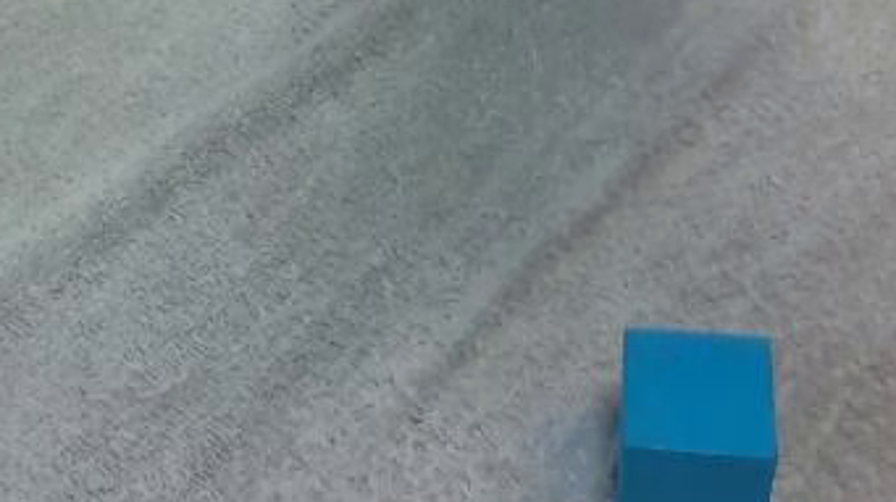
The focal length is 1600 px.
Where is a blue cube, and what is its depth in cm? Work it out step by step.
Position in the image: (697, 403)
Endpoints: (622, 428), (776, 437)
Size in pixels = √((776 − 622)² + (437 − 428)²) = 154 px
Real size ≈ 3.9 cm
Distance = focal length × real size ÷ size in pixels = 1600 × 3.9 ÷ 154 = 40.5 cm
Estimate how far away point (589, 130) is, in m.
0.55
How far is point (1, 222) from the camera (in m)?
0.55
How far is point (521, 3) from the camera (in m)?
0.59
